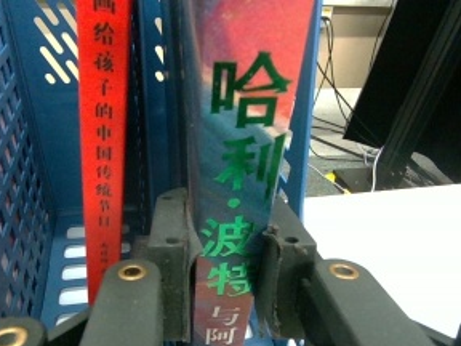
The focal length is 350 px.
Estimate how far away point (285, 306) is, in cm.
8.0
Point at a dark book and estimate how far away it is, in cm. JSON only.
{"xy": [242, 160], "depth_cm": 6.7}
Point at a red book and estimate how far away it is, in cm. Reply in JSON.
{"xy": [104, 144], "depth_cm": 9.0}
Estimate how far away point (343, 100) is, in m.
1.63
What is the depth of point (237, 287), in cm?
8.6
